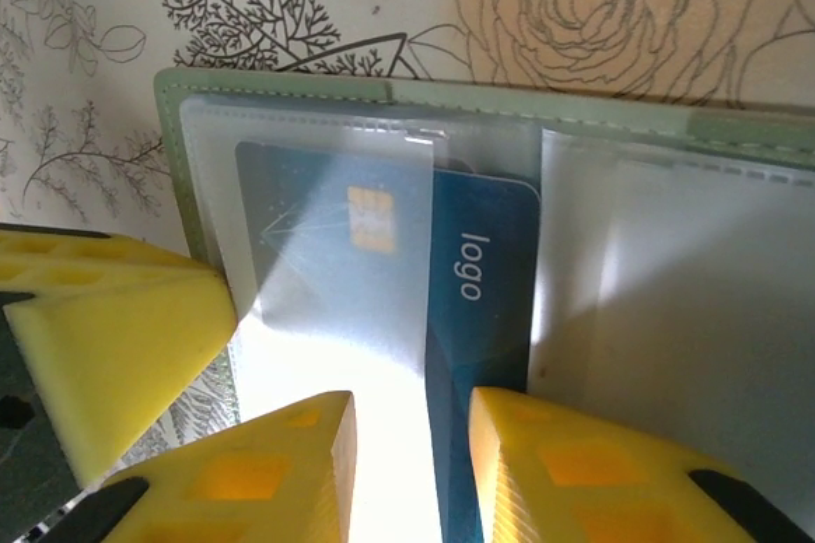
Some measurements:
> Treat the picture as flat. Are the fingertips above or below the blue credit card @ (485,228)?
The fingertips appear below the blue credit card @ (485,228) in the picture.
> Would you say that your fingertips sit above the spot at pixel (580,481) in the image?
Yes.
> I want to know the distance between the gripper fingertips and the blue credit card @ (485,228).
Close to 37 mm.
